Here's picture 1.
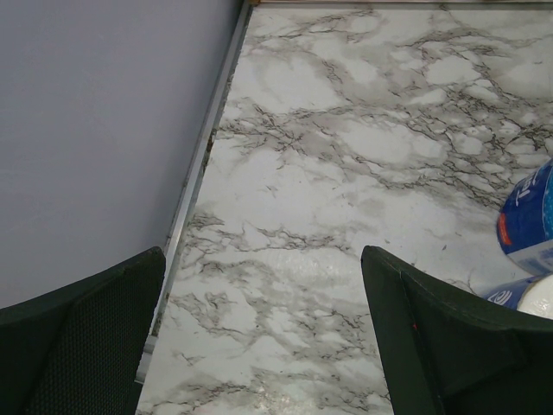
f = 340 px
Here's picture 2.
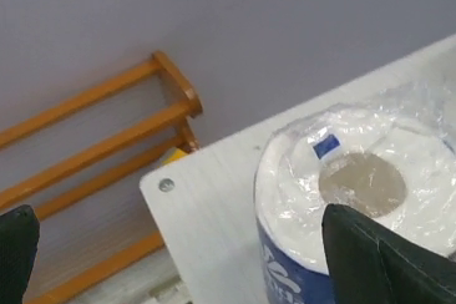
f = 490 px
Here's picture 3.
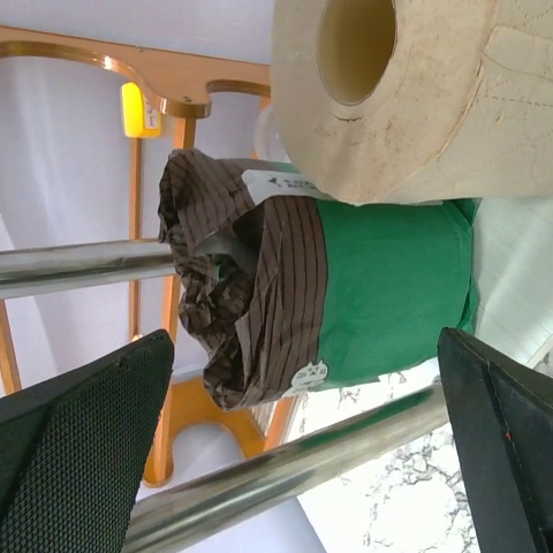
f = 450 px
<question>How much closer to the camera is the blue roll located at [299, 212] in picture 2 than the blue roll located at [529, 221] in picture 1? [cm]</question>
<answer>4.5 cm</answer>
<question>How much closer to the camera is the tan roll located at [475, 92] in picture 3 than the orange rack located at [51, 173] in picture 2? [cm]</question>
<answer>37.5 cm</answer>
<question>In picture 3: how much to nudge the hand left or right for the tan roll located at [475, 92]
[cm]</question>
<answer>right 4.5 cm</answer>
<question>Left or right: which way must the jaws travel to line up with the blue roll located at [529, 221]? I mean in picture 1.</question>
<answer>right</answer>
